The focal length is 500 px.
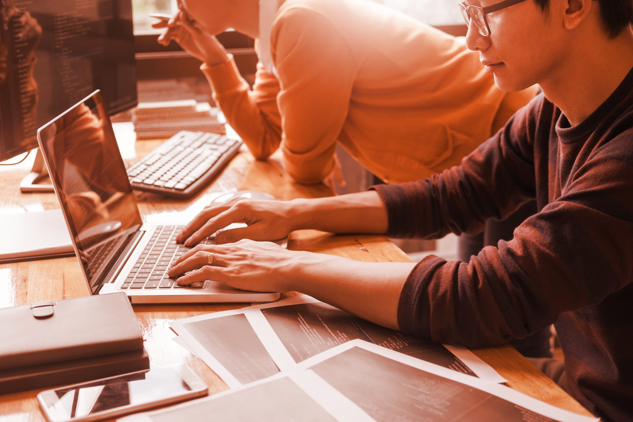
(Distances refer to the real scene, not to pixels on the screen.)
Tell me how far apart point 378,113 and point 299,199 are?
0.43 meters

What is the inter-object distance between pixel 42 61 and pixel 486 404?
3.40ft

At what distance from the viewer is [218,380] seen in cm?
57

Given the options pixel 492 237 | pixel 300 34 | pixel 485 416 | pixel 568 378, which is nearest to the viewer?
pixel 485 416

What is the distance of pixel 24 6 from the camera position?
954mm

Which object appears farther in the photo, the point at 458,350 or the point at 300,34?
the point at 300,34

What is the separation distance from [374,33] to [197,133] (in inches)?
24.4

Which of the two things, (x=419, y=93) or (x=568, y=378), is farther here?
(x=419, y=93)

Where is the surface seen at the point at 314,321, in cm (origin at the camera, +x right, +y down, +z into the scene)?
(0, 15, 69)

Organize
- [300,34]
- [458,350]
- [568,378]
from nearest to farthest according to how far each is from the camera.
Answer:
[458,350] < [568,378] < [300,34]

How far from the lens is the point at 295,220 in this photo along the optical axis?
0.96m

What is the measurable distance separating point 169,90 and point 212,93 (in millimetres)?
221

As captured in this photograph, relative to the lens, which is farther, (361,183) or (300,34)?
(361,183)

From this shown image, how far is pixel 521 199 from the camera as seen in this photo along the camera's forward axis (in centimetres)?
103

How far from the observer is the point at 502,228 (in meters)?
1.38

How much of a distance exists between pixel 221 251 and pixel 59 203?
24 cm

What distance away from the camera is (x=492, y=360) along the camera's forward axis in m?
0.62

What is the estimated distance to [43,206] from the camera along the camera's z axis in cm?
107

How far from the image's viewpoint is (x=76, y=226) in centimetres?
71

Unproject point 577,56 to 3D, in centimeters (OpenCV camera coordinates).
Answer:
(37, -22, 72)

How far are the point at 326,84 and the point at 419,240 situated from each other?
1454 millimetres

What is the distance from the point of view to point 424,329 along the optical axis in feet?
2.10

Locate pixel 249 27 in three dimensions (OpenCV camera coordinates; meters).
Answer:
(-0.20, -0.54, 1.47)
